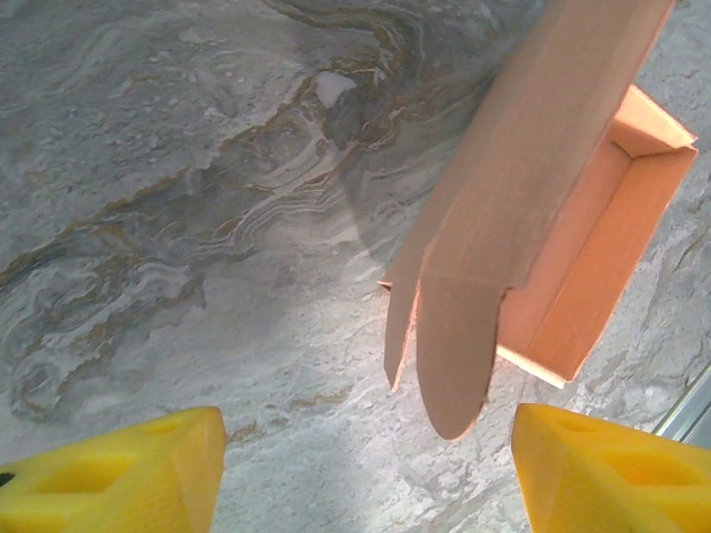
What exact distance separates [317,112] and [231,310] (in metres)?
0.115

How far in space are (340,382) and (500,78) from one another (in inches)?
7.59

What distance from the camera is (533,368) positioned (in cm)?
22.3

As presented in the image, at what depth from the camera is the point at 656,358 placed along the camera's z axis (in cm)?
27.8

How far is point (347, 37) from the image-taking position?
0.237 m

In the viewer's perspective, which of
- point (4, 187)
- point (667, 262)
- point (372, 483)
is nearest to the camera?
point (4, 187)

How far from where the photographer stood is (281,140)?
0.231 meters

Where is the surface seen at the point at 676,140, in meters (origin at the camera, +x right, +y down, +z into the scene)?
(0.167, -0.067, 0.228)

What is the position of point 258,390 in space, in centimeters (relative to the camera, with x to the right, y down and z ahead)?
(-5.4, 6.5, 22.9)

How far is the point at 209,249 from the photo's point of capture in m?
0.224

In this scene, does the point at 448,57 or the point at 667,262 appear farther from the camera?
the point at 667,262

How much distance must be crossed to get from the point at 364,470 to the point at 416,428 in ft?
0.120

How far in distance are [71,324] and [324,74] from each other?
18.1 centimetres

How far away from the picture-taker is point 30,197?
0.679ft

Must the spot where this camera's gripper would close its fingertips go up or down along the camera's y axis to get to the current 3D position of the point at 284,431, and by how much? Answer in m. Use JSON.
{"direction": "down", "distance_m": 0.053}

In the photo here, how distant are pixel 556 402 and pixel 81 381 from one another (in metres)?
0.263

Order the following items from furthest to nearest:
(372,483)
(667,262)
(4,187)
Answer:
(667,262)
(372,483)
(4,187)

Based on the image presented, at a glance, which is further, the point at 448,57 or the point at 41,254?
the point at 448,57

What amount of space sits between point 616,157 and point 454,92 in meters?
0.104

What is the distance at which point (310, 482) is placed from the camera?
235 millimetres

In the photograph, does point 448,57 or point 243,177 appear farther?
point 448,57

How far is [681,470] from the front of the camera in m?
0.065

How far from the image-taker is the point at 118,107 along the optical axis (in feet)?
0.704

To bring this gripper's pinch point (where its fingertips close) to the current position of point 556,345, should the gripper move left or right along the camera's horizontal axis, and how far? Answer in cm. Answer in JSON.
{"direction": "right", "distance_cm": 10.3}

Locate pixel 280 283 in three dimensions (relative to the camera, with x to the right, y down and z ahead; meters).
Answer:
(-0.042, 0.009, 0.231)

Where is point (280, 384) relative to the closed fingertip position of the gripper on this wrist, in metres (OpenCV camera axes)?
(-0.044, 0.027, 0.138)

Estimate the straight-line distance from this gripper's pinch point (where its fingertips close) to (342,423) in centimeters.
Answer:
15.4
